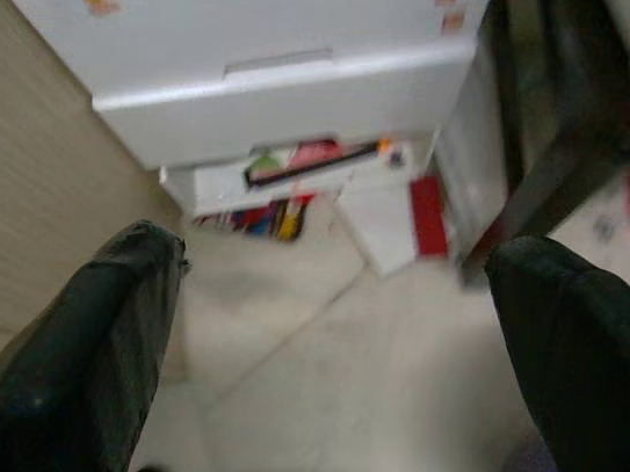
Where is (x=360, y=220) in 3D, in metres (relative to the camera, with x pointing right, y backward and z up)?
(0.070, -0.742, 0.023)

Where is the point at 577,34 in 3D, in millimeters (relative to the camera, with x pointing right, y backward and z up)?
(197, -357, 152)

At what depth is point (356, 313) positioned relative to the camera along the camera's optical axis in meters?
0.722

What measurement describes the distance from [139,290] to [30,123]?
15.53 inches

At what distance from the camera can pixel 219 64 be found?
45.8cm

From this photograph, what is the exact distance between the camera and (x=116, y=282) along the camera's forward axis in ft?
0.228

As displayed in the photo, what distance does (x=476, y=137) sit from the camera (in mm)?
646

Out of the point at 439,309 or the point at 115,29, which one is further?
the point at 439,309

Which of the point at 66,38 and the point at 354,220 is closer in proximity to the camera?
the point at 66,38

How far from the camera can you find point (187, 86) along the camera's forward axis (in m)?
0.481

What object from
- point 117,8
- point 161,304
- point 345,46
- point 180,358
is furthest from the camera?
point 180,358

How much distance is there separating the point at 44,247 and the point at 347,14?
34.0 cm

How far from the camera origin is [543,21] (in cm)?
40.6

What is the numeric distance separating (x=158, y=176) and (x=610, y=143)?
560mm

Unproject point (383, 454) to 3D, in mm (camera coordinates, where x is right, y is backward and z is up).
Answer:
(95, -664, -305)

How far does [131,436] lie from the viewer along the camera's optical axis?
76 mm

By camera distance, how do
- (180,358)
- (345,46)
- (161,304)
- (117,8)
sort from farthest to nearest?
(180,358) > (345,46) > (117,8) > (161,304)

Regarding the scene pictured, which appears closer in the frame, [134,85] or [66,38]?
[66,38]

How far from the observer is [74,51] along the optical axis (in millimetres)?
413

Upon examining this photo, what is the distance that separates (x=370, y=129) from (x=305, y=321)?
1.009ft

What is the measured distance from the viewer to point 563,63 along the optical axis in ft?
1.263

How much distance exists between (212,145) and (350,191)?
25.3cm

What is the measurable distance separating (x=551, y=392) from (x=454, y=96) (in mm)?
526
